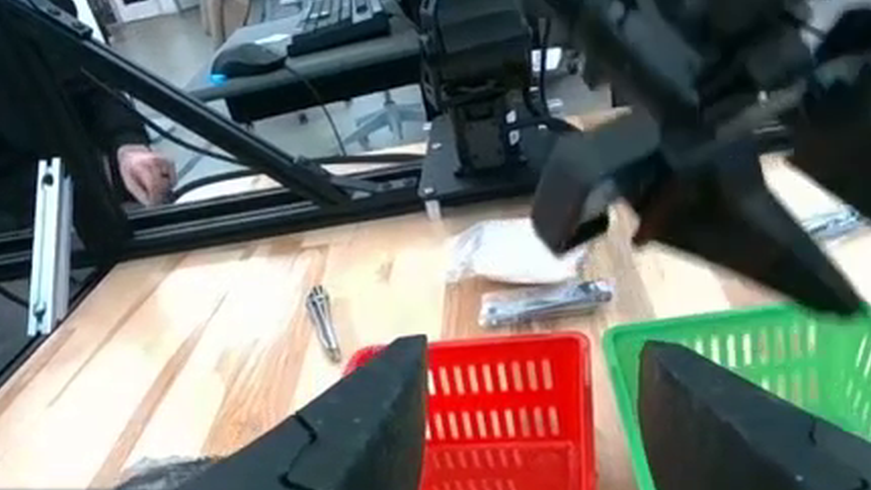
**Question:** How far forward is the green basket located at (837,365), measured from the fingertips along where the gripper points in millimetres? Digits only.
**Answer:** 157

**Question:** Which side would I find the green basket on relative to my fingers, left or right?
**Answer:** right

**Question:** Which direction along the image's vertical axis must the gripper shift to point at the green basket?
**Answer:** down

